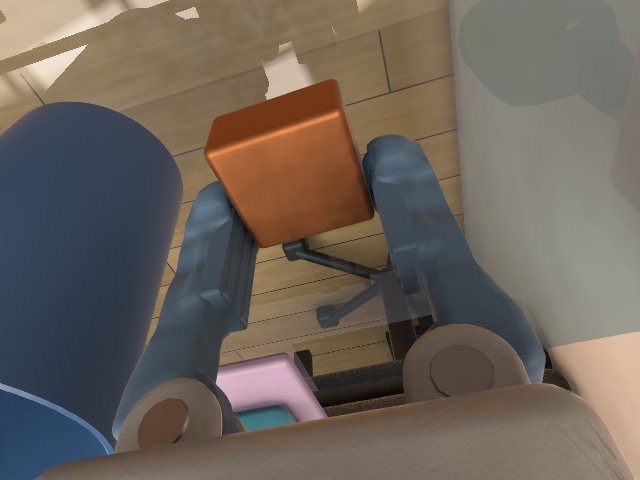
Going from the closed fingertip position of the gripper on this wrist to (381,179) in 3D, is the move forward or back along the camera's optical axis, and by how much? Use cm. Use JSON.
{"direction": "back", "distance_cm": 2.0}

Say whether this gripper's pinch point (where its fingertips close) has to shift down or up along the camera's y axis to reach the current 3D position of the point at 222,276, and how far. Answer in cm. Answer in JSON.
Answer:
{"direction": "down", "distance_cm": 2.2}

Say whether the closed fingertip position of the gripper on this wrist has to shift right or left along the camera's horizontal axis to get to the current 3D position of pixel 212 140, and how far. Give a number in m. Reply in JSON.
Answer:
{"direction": "left", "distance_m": 0.022}

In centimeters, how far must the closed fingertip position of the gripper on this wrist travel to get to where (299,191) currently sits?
1.9

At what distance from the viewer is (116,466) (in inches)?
2.07

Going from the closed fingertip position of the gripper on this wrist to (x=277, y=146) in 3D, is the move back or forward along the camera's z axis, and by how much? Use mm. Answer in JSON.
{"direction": "back", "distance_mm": 27}

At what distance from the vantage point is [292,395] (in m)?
0.343

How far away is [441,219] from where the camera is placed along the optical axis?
90 mm

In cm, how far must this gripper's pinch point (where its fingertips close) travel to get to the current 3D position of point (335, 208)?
1.7

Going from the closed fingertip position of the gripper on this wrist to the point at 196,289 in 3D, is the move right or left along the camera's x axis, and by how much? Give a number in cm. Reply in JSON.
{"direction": "left", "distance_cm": 2.5}

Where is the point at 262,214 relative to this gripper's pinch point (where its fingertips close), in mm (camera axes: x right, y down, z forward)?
(-12, 7, -14)

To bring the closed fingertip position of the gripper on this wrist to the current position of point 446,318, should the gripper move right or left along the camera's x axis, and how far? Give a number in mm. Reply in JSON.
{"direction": "right", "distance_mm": 25}

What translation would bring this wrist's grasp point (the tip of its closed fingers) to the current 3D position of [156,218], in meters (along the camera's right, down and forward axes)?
(-0.063, 0.005, 0.048)

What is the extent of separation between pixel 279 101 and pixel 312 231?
34mm

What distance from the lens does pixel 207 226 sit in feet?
0.360

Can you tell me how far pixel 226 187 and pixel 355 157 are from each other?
0.105 ft

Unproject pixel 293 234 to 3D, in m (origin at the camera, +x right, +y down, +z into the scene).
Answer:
(-0.007, -0.001, 0.113)

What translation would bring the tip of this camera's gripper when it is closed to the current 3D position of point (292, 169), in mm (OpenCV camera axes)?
(-4, -3, -23)

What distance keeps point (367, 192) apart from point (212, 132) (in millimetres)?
41

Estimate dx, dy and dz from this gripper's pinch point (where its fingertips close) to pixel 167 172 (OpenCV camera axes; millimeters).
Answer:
(-67, -17, 69)
